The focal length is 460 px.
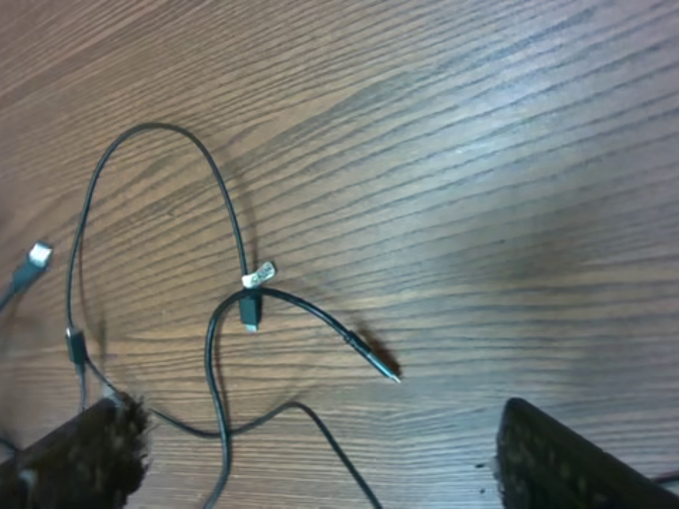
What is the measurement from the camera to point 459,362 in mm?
265

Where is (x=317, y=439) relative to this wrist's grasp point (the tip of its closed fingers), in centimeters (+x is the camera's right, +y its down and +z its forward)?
(-1.2, 8.9, 21.2)

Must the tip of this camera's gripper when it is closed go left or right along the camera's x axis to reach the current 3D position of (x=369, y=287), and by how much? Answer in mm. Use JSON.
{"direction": "right", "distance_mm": 21}

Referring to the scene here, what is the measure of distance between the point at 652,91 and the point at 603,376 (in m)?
0.141

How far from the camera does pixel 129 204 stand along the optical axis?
13.06 inches

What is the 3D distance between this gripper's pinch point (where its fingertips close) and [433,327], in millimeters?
182

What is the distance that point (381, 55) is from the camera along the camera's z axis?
0.253 meters

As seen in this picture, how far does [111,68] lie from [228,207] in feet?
0.449

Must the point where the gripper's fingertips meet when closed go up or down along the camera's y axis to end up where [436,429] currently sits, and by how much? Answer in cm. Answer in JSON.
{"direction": "down", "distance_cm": 7.0}

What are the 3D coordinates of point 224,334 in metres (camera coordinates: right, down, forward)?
(-0.081, 0.056, 0.320)

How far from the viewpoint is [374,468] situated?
29.5 cm

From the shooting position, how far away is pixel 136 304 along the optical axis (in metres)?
0.345

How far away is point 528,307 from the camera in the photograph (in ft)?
0.811

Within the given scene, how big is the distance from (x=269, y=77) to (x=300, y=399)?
8.19 inches

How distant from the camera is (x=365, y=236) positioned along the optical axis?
0.273 meters

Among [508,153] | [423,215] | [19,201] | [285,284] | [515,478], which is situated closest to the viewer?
[515,478]

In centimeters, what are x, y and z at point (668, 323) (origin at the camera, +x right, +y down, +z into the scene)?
(16.0, 3.3, 22.6)

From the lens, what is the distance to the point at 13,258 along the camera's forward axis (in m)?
0.386

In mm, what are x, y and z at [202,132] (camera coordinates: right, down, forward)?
(-90, -81, 300)

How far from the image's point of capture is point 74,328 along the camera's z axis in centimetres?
37.2

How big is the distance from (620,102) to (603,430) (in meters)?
0.167

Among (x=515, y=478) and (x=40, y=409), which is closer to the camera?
(x=515, y=478)

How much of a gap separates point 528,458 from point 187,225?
27.8cm

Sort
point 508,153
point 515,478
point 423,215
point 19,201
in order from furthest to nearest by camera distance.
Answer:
point 19,201 > point 423,215 > point 508,153 > point 515,478

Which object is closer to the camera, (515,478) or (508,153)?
(515,478)

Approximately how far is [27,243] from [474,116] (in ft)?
1.200

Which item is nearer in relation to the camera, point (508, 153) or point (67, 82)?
point (508, 153)
